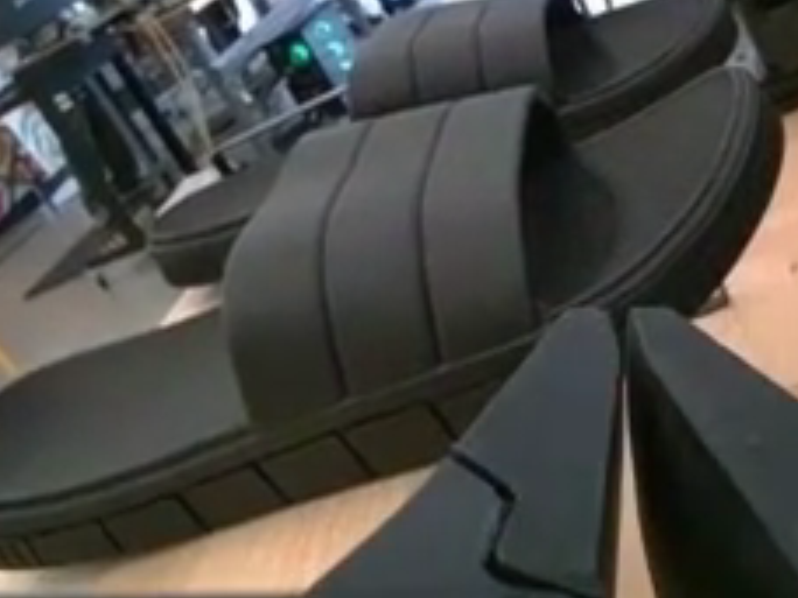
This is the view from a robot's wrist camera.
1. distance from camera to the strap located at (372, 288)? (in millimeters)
269
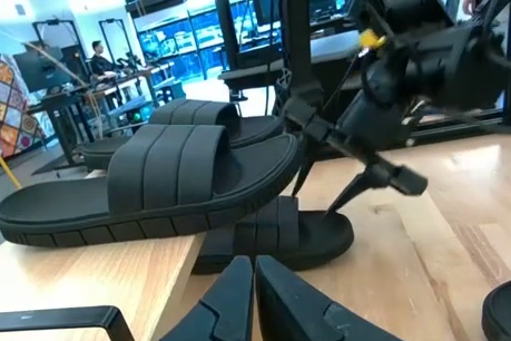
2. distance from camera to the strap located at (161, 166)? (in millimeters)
259
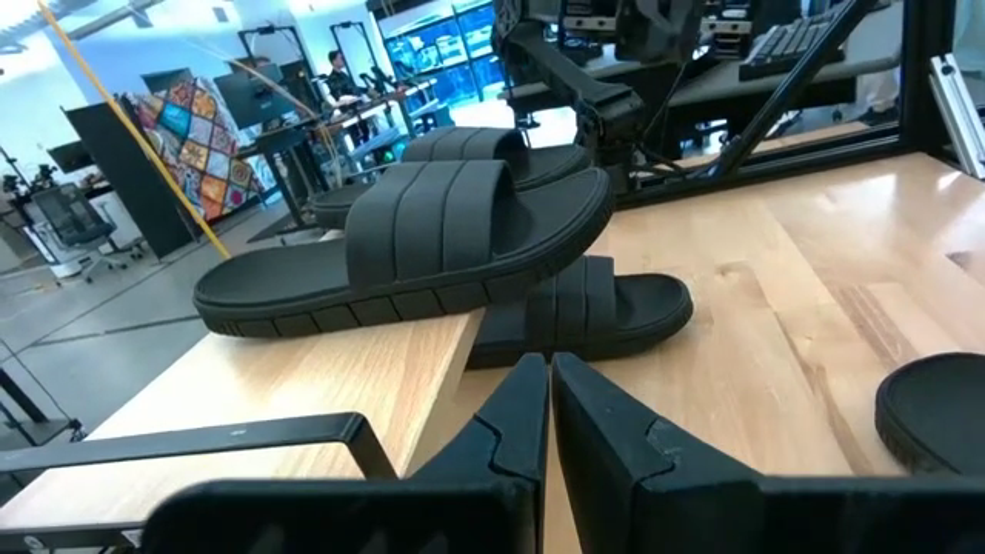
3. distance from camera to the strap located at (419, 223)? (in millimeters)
254
